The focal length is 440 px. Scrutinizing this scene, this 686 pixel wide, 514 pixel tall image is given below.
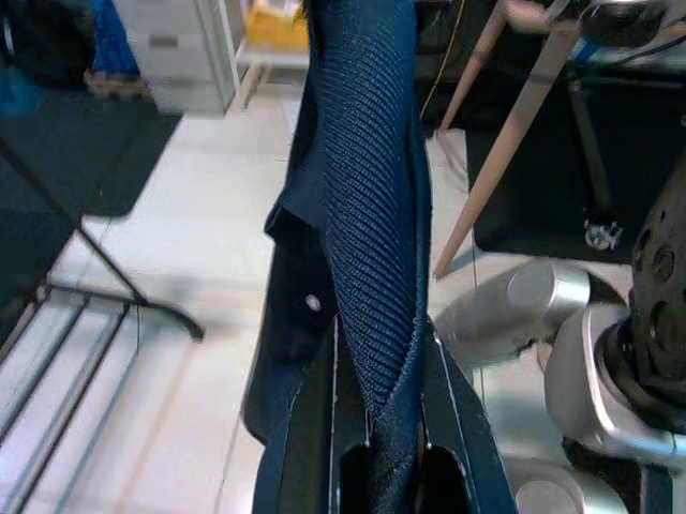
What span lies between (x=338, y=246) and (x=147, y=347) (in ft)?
3.620

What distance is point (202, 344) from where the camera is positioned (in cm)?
106.2

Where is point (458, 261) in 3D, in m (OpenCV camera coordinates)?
(0.316, 0.016, 1.223)

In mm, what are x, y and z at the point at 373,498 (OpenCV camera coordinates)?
(4, 37, 67)

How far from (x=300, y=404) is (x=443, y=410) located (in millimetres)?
23

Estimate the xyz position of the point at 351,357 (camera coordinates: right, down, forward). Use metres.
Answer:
(0.001, 0.018, 0.077)

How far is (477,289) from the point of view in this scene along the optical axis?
1.598 feet

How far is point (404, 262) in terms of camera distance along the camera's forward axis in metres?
0.071

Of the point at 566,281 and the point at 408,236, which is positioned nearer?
the point at 408,236

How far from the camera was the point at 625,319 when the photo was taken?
11.26 inches

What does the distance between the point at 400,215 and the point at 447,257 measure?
1.075 metres

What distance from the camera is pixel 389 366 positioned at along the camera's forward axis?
0.229 feet

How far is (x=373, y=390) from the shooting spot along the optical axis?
0.071 m

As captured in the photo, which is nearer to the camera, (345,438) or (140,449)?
(345,438)

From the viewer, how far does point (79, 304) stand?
104.0 cm

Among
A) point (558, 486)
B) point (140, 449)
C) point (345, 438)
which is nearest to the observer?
point (345, 438)

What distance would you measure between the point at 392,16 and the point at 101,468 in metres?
1.076

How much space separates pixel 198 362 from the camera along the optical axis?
1.036m

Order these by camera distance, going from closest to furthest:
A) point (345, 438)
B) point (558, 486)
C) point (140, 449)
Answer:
1. point (345, 438)
2. point (558, 486)
3. point (140, 449)

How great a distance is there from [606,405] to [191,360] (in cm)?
94.2

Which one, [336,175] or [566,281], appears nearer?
[336,175]

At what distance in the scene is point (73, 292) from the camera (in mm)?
994

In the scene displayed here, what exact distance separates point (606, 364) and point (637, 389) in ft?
0.086
